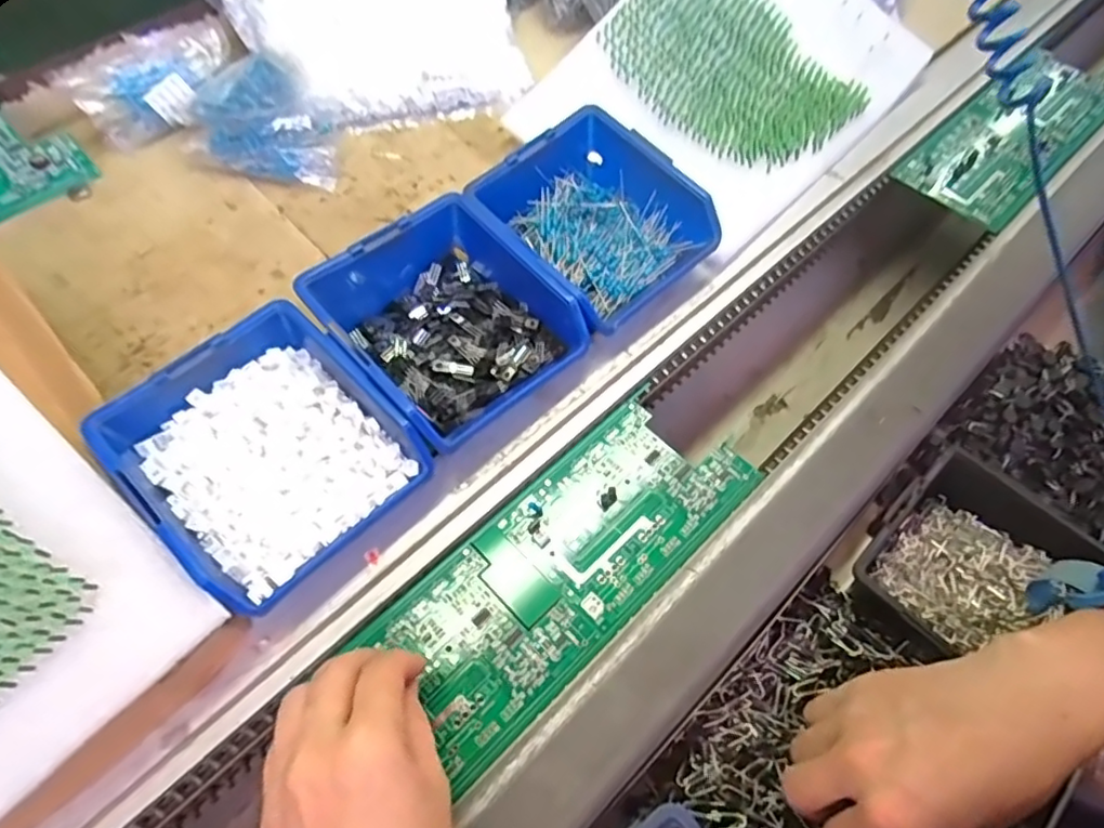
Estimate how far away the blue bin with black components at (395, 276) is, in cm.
38.4
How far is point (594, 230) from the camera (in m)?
0.401
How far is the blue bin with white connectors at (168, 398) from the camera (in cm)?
34.2
